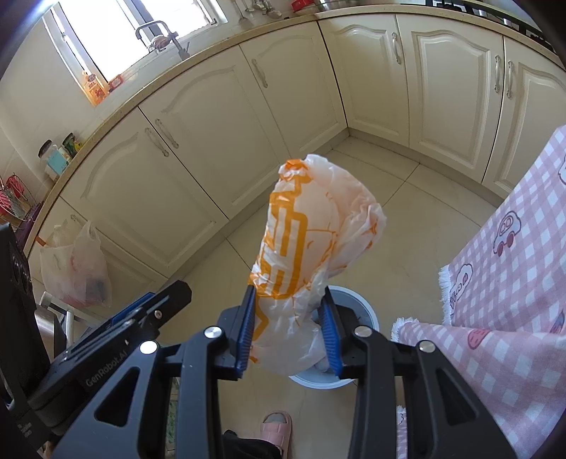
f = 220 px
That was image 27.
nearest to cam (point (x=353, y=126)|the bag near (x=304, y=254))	bag near (x=304, y=254)
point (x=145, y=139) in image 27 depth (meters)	0.588
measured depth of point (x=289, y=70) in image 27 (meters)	0.746
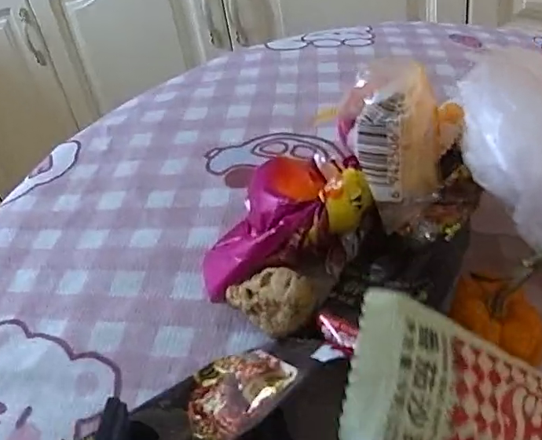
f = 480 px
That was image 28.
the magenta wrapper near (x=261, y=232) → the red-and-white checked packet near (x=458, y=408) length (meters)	0.084
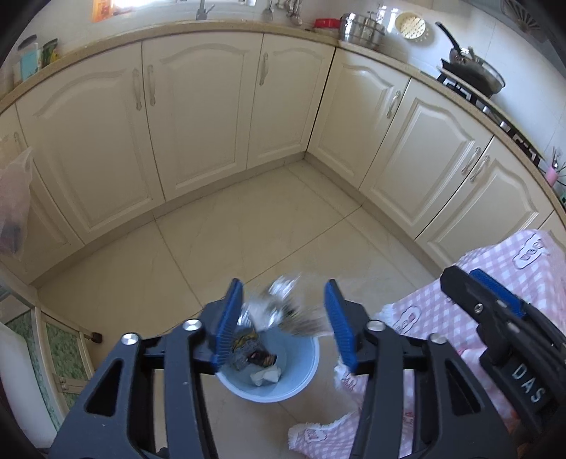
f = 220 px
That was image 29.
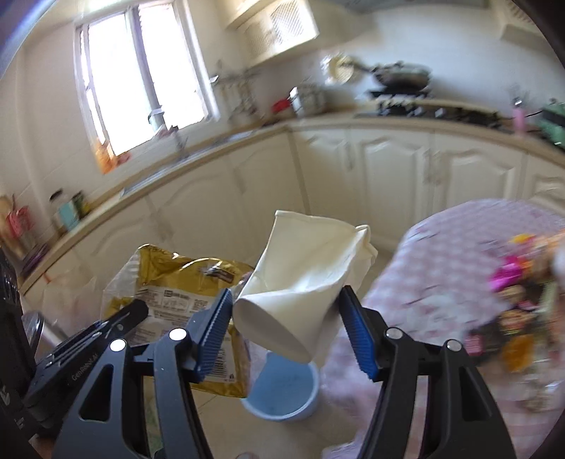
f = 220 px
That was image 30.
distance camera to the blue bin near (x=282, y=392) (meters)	0.673
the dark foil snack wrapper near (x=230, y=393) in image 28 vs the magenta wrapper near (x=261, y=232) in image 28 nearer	dark foil snack wrapper
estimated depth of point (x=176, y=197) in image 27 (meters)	0.794
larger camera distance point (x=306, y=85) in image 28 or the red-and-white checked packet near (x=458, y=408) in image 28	point (x=306, y=85) in image 28
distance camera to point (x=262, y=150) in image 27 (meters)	0.924
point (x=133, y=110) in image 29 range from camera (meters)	0.485
